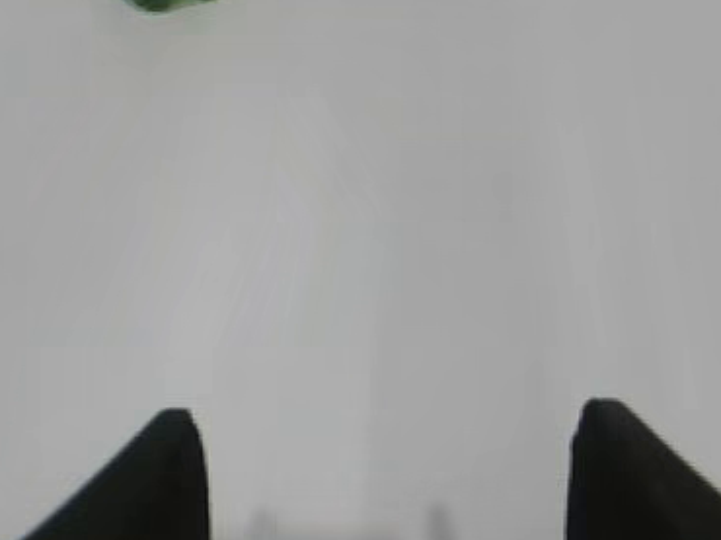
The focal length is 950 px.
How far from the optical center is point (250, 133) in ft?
1.22

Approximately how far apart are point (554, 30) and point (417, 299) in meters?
0.15

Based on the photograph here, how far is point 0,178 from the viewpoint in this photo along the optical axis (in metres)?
0.36

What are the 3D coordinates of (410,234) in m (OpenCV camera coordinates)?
(0.018, -0.013, 0.344)

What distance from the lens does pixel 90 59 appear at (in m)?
0.40

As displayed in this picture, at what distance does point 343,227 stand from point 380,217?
1.4 centimetres

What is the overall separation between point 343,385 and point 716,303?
133 mm

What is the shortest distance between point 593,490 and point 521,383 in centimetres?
20.5

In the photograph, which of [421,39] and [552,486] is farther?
[421,39]

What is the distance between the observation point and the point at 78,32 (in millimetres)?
405

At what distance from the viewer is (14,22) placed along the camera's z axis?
1.335 ft

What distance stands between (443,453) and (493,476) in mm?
17

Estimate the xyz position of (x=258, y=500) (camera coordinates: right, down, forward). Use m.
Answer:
(-0.030, 0.069, 0.287)

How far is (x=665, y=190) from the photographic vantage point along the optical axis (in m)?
0.36

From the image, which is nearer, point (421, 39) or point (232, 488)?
point (232, 488)

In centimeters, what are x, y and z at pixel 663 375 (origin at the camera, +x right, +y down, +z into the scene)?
(10.0, 3.5, 31.1)

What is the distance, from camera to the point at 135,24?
40.8 centimetres

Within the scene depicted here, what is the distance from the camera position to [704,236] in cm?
34.4

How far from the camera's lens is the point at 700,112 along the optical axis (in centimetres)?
38.0

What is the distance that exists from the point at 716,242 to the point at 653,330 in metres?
0.05
